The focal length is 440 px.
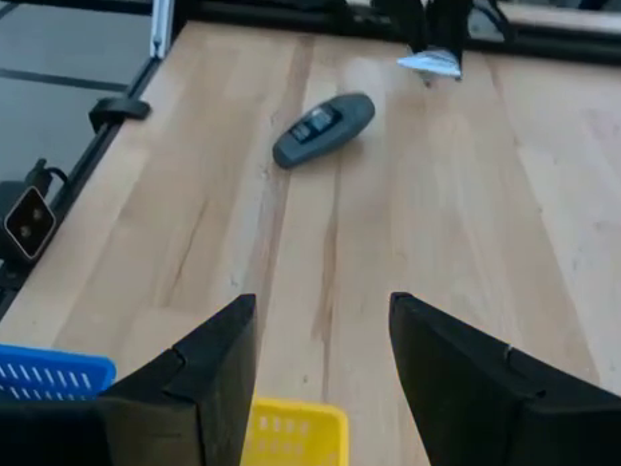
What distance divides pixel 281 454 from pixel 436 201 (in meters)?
0.264

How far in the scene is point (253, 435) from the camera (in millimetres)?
232

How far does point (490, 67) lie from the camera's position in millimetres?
596

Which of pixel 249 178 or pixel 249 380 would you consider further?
pixel 249 178

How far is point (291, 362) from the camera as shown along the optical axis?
0.957 feet

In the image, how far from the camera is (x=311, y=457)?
237 mm

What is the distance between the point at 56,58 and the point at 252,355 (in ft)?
8.053

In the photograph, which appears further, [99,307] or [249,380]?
[99,307]

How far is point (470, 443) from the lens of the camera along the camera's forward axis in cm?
7.1

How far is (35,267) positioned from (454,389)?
0.337m

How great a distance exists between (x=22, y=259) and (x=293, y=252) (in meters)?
0.205

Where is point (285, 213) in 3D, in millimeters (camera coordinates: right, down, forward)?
(-23, -17, 382)

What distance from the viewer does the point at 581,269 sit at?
373mm

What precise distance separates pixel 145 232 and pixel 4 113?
1.833 metres

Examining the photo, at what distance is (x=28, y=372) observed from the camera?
224mm

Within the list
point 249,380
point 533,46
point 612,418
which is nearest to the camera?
point 612,418

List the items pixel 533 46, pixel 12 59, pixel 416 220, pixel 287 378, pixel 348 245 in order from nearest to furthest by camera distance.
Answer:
pixel 287 378
pixel 348 245
pixel 416 220
pixel 533 46
pixel 12 59

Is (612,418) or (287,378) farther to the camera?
(287,378)

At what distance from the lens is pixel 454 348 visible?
0.248 feet

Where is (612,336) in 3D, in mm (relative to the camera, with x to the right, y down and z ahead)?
(222, 77, 332)

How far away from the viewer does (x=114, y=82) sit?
194.9cm

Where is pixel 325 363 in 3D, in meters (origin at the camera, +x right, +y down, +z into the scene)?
(0.010, 0.088, 0.294)

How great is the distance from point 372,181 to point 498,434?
36.6cm
